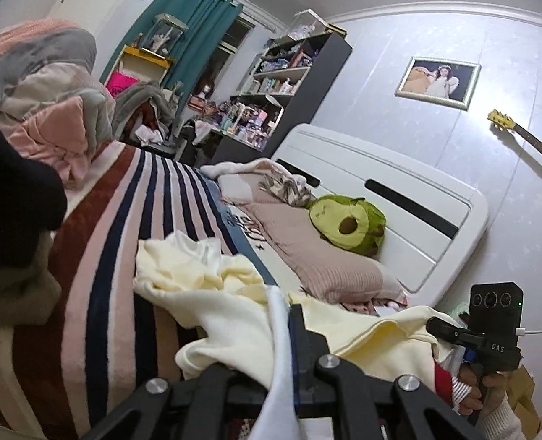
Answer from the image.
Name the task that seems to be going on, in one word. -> Folding
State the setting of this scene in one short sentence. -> It is a bedroom with a bed.
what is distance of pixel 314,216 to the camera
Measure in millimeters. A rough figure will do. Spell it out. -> One thousand one hundred seventy-four millimetres
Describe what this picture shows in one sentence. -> A cream-yellow piece of fabric is held up by a black gripper over a bed with a striped cover, pillows and a green plush, with shelves and a framed picture behind.
